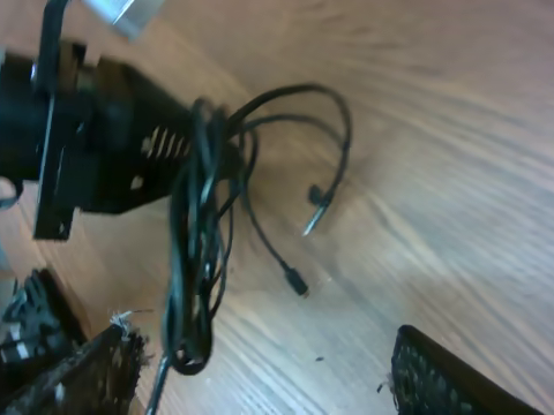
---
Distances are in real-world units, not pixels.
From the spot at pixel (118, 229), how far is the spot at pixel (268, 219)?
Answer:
Approximately 21.5 centimeters.
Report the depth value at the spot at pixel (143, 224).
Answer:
Approximately 45.8 centimeters.
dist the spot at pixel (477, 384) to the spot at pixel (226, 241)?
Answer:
Approximately 34.7 centimeters.
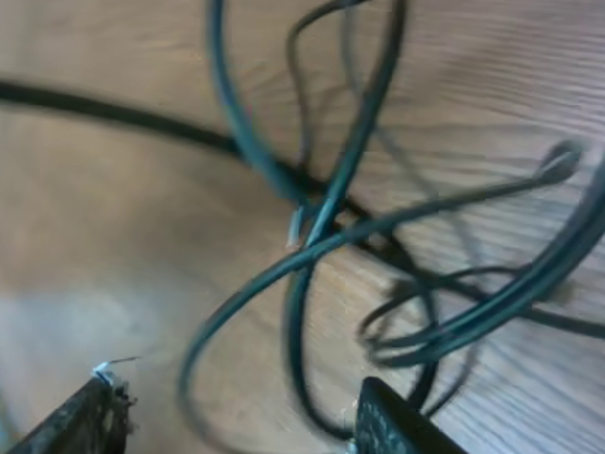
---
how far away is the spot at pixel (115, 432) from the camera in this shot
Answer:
Approximately 7.8 centimeters.
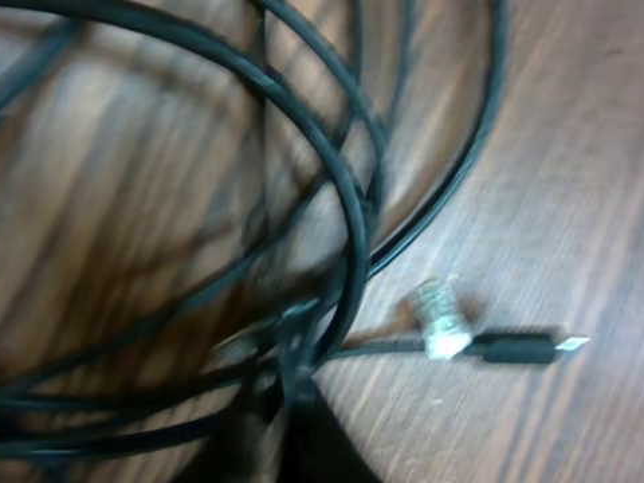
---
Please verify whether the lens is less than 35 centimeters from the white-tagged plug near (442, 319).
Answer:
Yes.
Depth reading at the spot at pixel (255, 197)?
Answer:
Approximately 11.2 centimeters.
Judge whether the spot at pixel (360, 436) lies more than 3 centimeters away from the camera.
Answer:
Yes.
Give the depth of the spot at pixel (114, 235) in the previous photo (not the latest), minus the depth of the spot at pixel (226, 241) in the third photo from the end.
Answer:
11.0 centimeters.
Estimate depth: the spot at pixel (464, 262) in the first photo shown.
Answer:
Approximately 30.2 centimeters.
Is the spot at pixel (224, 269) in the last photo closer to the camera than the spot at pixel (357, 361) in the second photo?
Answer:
Yes.
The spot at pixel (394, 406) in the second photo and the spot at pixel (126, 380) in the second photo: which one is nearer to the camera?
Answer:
The spot at pixel (394, 406) in the second photo.
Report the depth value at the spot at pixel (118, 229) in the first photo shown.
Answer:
Approximately 47.5 centimeters.
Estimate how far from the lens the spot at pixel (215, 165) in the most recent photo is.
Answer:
Approximately 10.6 centimeters.
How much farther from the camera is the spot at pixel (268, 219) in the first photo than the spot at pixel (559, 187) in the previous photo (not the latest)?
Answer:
11.4 centimeters.
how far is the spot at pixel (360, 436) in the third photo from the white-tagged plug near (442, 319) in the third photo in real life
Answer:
Approximately 8.1 centimeters.
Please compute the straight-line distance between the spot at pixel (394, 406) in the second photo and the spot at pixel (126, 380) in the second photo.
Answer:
Approximately 46.2 centimeters.
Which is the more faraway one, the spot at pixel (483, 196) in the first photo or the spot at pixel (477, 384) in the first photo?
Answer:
The spot at pixel (483, 196) in the first photo.
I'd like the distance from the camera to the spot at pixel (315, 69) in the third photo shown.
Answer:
Approximately 11.1 centimeters.
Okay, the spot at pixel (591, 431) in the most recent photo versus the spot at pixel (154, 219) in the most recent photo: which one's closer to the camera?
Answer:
The spot at pixel (154, 219) in the most recent photo.
